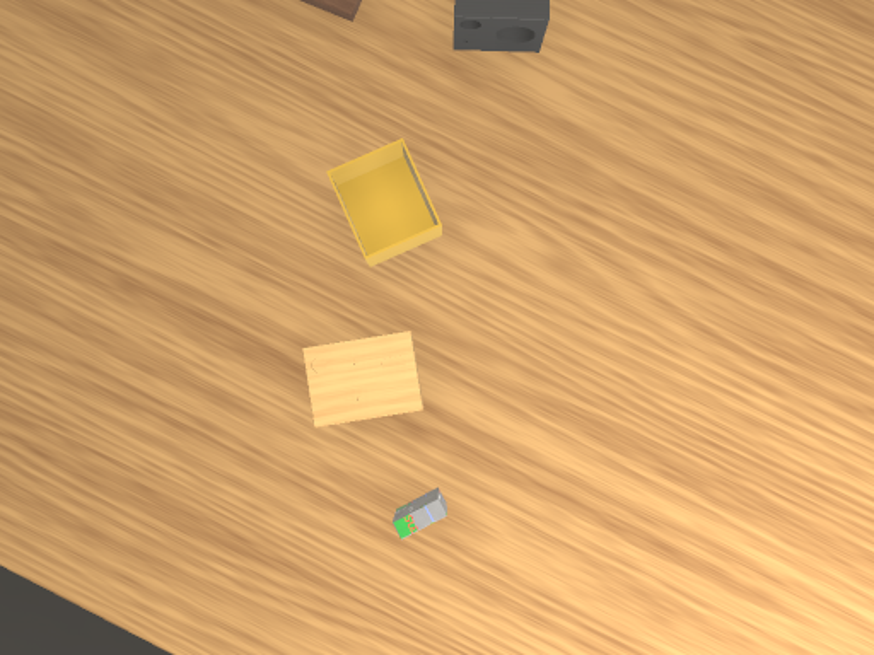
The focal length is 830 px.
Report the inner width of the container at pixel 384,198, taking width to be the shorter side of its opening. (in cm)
7.3

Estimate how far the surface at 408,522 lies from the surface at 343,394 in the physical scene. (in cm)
12.8

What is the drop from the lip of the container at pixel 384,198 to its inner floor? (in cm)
5.2

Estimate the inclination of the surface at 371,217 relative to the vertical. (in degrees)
90

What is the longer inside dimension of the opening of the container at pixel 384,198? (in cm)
8.5

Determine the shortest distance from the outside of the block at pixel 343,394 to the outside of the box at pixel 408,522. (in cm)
7.8

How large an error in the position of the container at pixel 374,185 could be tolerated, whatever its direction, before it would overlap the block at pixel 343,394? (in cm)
7.2

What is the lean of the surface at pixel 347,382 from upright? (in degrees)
90

